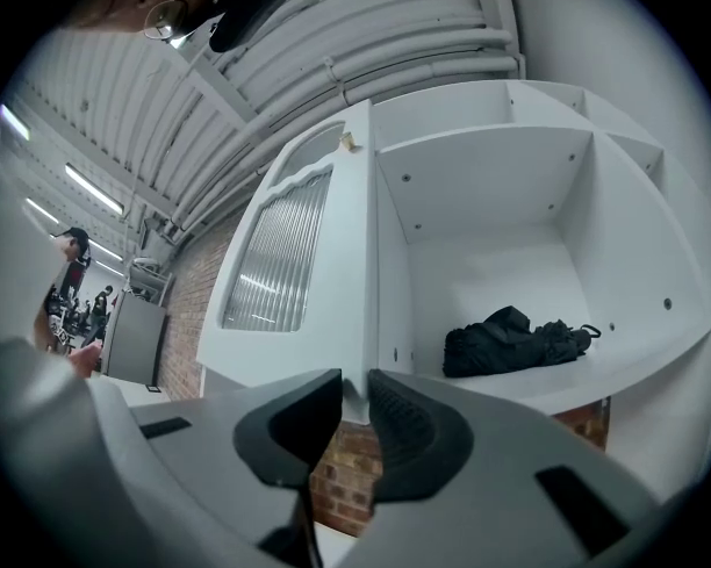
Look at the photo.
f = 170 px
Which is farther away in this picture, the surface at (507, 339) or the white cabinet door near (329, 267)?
the surface at (507, 339)
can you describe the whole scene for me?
a two-jawed gripper is held up in front of a white wall cabinet whose door has a ribbed glass panel, with a dark bundle sitting inside. behind it there's a brick wall and a white ceiling with pipes and strip lights. a few people can be seen off to the left.
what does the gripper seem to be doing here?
opening or closing a cabinet door
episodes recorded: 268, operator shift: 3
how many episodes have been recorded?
268 episodes
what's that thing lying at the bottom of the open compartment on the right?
it's a bundled-up black fabric item with a small loop at one end, maybe a folded umbrella.
